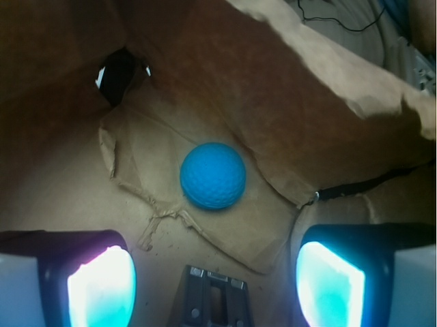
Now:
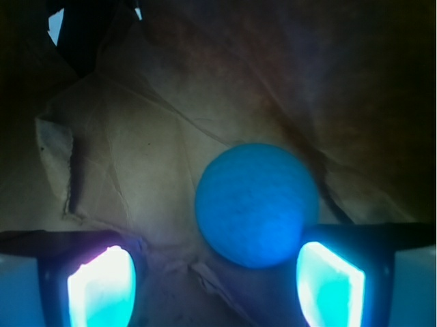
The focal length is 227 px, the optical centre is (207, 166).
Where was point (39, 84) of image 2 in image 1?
[89, 110]
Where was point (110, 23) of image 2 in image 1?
[132, 76]
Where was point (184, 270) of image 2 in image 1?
[173, 215]
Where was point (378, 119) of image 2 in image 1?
[271, 128]
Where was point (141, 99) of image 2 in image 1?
[149, 119]
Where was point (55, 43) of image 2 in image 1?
[98, 87]
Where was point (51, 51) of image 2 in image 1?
[96, 91]
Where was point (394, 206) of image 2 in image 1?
[297, 179]
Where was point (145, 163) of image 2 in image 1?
[151, 156]
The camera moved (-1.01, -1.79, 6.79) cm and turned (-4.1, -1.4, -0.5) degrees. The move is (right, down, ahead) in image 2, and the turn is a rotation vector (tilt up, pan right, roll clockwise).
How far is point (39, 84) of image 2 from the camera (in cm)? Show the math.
Match in image 1: (89, 110)
Lens distortion: too large to triangulate
Estimated depth ≈ 8.9 cm
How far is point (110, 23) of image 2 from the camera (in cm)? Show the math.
Match in image 1: (132, 76)
Lens distortion: too large to triangulate
Estimated depth ≈ 8.6 cm
